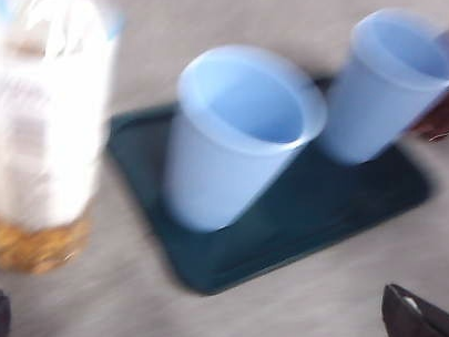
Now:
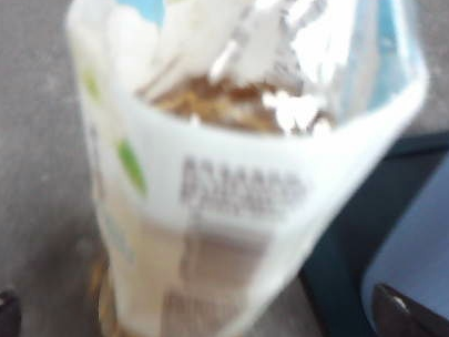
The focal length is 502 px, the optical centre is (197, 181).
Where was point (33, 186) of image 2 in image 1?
out of view
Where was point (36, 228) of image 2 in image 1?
out of view
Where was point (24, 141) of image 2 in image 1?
out of view
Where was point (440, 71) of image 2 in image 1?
hidden
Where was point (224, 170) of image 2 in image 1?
moved
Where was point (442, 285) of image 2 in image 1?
[197, 155]
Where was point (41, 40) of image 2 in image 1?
out of view
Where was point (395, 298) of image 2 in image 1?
on the gripper
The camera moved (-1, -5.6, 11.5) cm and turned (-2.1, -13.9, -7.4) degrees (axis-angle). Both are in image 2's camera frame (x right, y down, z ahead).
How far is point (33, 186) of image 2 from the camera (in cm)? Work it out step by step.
Same point in image 1: out of view, so can't triangulate
Estimated depth ~ 25.4 cm
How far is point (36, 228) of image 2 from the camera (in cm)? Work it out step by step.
Same point in image 1: out of view, so can't triangulate
Estimated depth ~ 24.2 cm
